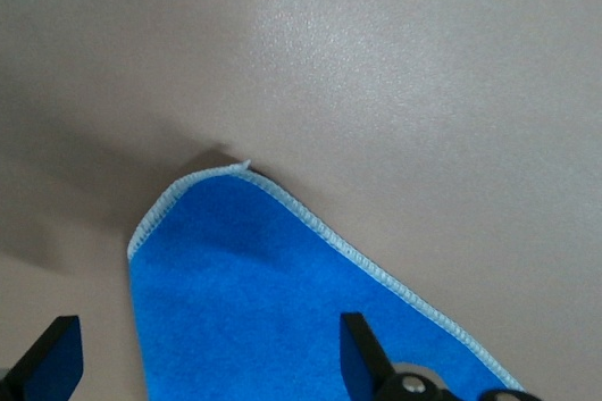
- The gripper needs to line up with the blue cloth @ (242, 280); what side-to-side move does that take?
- Right: 0.5 inches.
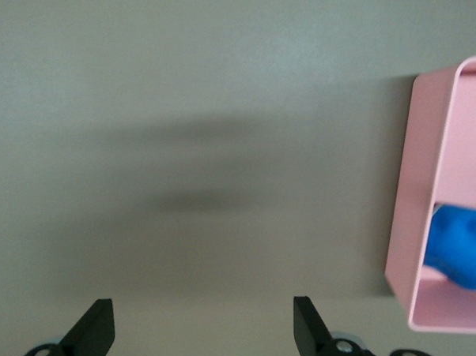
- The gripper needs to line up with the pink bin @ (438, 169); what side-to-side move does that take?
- Right: 9.5 inches.
